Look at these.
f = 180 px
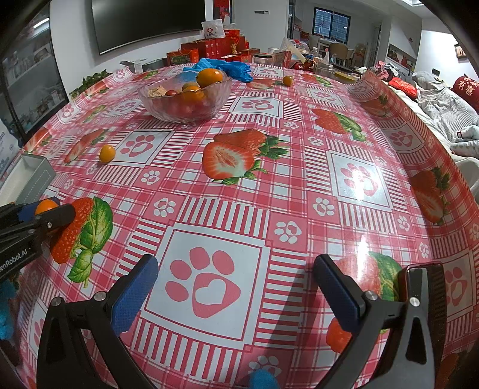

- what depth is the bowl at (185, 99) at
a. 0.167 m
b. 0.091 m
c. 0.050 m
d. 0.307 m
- a. 0.167 m
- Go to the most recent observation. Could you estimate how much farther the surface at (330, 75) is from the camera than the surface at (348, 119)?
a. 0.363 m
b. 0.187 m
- a. 0.363 m
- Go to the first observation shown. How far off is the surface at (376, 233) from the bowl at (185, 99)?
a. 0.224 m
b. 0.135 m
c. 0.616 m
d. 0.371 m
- a. 0.224 m
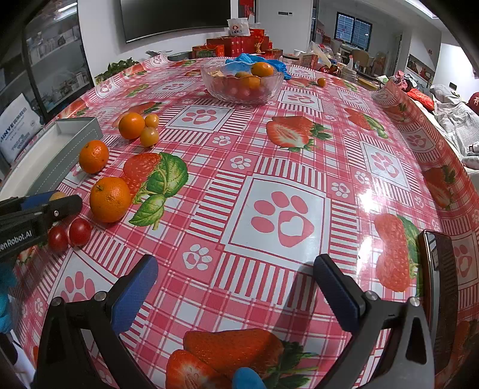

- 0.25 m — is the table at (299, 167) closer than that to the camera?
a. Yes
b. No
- a. Yes
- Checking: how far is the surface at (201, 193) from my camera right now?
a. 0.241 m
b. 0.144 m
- b. 0.144 m
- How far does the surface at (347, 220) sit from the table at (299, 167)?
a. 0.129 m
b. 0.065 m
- b. 0.065 m
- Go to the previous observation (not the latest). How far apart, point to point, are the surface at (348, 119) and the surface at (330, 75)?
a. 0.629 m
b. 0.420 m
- a. 0.629 m
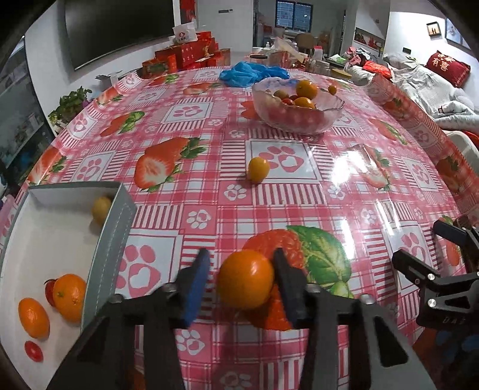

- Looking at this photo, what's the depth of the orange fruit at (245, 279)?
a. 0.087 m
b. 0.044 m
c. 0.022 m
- a. 0.087 m
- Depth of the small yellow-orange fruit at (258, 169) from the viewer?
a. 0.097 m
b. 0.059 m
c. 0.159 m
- c. 0.159 m
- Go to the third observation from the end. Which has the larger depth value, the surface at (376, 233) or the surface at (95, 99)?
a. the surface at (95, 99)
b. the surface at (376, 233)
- a. the surface at (95, 99)
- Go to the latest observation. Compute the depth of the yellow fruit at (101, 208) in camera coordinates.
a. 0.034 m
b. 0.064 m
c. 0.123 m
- c. 0.123 m
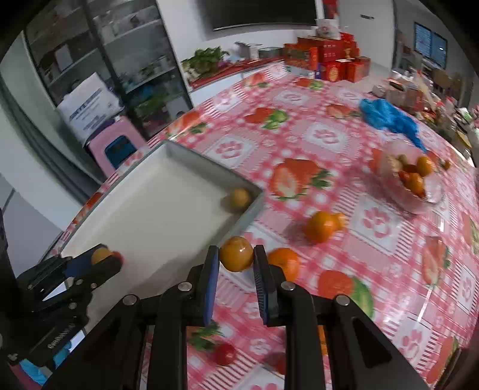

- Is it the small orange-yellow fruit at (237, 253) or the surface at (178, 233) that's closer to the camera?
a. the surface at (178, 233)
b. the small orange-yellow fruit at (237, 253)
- b. the small orange-yellow fruit at (237, 253)
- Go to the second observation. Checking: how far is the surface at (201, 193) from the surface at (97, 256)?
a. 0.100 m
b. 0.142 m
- a. 0.100 m
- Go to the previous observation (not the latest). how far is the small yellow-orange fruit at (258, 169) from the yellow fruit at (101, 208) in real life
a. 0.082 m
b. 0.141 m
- b. 0.141 m
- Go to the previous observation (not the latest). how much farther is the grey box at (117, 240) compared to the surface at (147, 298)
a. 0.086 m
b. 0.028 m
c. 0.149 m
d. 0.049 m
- d. 0.049 m
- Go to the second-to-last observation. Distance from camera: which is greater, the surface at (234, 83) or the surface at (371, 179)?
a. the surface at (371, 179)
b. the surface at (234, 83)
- b. the surface at (234, 83)
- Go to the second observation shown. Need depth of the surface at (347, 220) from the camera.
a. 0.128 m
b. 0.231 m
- a. 0.128 m
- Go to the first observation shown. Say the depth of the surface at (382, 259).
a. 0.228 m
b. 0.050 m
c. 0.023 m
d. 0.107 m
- d. 0.107 m
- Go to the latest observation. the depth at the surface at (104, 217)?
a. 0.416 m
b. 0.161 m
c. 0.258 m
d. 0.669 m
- c. 0.258 m
